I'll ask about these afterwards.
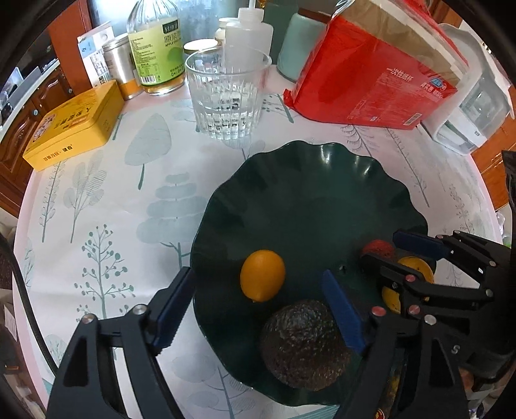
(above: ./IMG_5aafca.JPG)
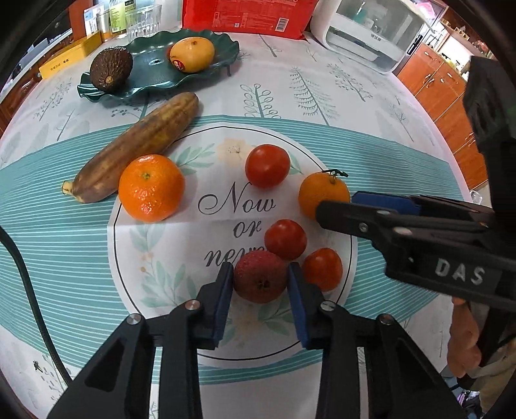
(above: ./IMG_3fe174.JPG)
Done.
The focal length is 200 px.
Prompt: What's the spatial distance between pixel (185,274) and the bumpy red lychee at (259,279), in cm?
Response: Approximately 5.3 cm.

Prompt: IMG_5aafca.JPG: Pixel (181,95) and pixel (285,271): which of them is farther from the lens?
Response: Pixel (181,95).

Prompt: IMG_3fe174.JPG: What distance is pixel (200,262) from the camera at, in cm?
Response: Approximately 12.9 cm.

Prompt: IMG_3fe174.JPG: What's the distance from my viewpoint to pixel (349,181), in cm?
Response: Approximately 18.1 cm.

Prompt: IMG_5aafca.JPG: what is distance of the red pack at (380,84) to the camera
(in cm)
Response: Approximately 15.4 cm.

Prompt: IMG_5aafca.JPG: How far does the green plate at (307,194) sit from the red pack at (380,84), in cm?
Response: Approximately 16.4 cm.

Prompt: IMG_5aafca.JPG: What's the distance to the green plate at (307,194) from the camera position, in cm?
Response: Approximately 18.0 cm.

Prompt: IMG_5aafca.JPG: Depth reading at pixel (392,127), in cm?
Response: Approximately 25.9 cm.

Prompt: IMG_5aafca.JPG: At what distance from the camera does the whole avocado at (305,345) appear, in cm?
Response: Approximately 8.6 cm.

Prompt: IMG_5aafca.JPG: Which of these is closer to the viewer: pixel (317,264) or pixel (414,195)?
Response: Pixel (317,264).

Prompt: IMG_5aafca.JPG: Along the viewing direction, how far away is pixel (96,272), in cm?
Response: Approximately 13.8 cm.

